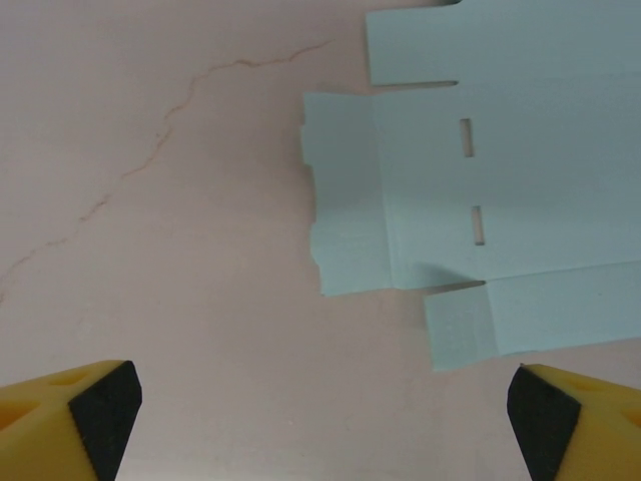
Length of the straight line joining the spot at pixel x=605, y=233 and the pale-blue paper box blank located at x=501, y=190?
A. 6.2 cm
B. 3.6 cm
A
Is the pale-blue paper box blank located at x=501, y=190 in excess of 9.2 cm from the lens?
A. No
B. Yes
B
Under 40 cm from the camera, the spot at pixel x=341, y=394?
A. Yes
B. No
A
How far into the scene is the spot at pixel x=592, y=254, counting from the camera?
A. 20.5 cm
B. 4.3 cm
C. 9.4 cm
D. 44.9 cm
A
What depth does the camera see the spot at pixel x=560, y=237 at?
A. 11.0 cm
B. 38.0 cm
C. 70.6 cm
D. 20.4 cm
D
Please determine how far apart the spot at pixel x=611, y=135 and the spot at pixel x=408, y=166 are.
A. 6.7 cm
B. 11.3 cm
B
